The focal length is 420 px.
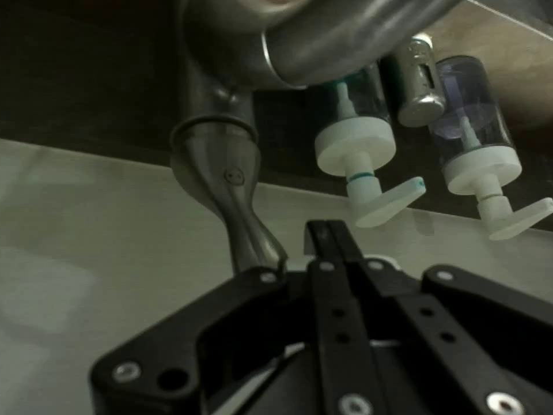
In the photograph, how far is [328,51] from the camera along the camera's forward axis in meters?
0.134

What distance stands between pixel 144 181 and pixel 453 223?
1.102 ft

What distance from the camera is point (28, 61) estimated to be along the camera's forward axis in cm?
28.9

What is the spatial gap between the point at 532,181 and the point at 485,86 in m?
0.227

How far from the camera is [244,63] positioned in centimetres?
18.1

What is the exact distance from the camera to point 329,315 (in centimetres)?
9.7

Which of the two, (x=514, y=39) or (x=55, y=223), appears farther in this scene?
(x=514, y=39)

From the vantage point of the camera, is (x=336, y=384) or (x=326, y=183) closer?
(x=336, y=384)

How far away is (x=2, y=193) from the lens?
265mm

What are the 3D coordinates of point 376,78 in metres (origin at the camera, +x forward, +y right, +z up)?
(0.330, 0.076, 0.099)

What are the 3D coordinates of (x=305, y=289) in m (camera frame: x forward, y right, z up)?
(0.121, 0.008, -0.024)

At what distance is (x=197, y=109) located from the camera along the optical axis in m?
0.221

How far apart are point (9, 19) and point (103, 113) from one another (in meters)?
0.090

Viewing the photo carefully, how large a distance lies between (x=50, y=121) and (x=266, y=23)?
0.199m

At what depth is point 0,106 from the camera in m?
0.272

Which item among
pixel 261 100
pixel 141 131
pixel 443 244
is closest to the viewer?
pixel 141 131

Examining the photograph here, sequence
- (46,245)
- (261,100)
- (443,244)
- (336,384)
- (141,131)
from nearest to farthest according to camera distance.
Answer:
(336,384), (46,245), (141,131), (261,100), (443,244)

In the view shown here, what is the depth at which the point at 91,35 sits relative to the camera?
319 mm

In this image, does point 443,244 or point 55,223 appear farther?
point 443,244

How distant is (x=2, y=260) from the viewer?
0.253 metres

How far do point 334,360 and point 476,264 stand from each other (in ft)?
1.443

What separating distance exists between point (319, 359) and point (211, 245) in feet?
0.818

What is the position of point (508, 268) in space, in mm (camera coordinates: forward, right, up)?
(495, 262, -69)
